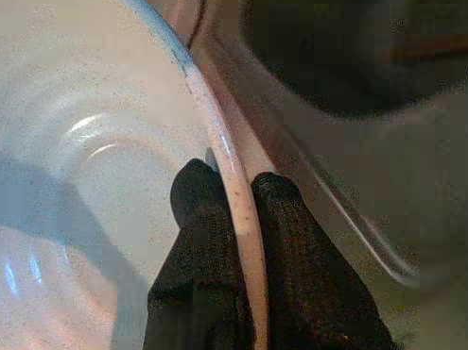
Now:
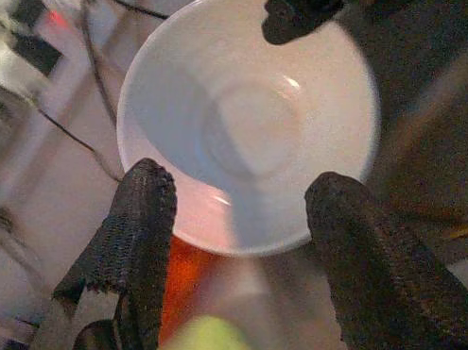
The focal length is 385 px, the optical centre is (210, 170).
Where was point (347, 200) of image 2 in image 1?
on the gripper
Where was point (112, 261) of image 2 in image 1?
on the gripper
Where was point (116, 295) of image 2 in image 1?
on the gripper
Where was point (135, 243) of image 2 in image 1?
on the gripper
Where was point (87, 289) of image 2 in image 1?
on the gripper
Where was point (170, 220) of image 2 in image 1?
on the gripper
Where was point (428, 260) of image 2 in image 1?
on the gripper
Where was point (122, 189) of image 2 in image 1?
on the gripper
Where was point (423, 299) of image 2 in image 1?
on the gripper
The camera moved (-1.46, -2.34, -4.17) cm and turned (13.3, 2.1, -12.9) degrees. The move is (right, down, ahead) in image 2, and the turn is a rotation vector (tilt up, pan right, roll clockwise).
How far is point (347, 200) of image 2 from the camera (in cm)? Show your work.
In image 1: it moves with the camera, so can't triangulate
Depth ~ 8.4 cm
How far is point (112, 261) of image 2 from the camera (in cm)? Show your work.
In image 1: it moves with the camera, so can't triangulate
Depth ~ 6.6 cm
